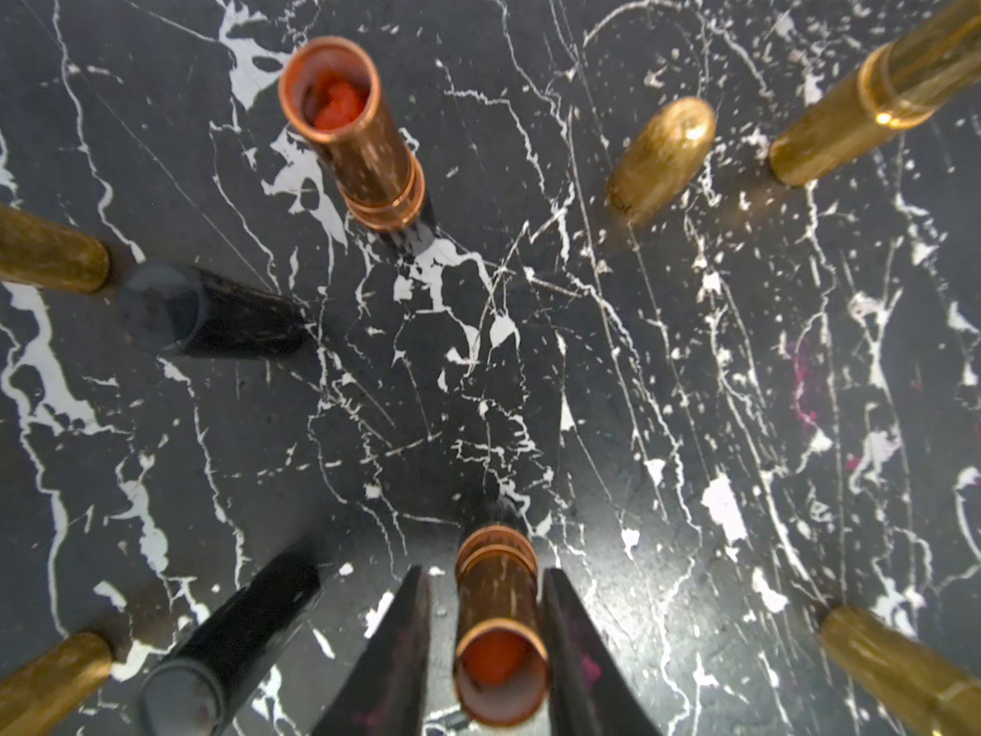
Question: How much farther forward along the approach axis is the gold lipstick near (918, 70) than the fingertips?
Answer: 1.7 inches

Question: Should the hand be moved left or right to match up with the gold lipstick near (918, 70)?
Answer: right

Question: Where is the gold lipstick near (918, 70) vertically relative to where my hand is pointing, in the wrist camera image?
Answer: 3.9 inches up

